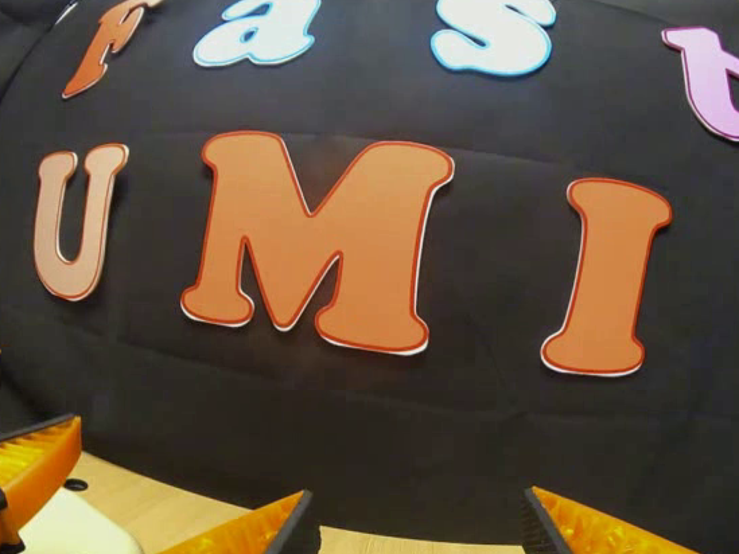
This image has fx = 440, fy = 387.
[request] Which of the spot at pixel <576, 18> and the spot at pixel <160, 88> is at the greater distance from the camera?
1: the spot at pixel <160, 88>
2: the spot at pixel <576, 18>
[reply] 1
[request] Are the camera and the spot at pixel <403, 482> more than 100 cm apart?
1: No
2: Yes
[reply] 1
[request] Which is further into the scene, the spot at pixel <618, 174> or the spot at pixel <54, 213>?
1: the spot at pixel <54, 213>
2: the spot at pixel <618, 174>
[reply] 1
[request] Range to the spot at pixel <194, 195>?
1: 60.3 cm
2: 164.6 cm
3: 99.6 cm
4: 36.5 cm
[reply] 1
[request] Need depth of the spot at pixel <432, 89> from the camera.
1: 39.6 cm
2: 55.4 cm
[reply] 2
[request] How far apart, point to point, are the spot at pixel <160, 88> and the spot at pixel <432, 89>?
1: 46.2 cm
2: 32.6 cm
[reply] 1
[request] Kindly provide the distance between the spot at pixel <54, 213> and the spot at pixel <403, 482>.
1: 20.0 cm
2: 40.4 cm
3: 9.9 cm
4: 81.6 cm
[reply] 4
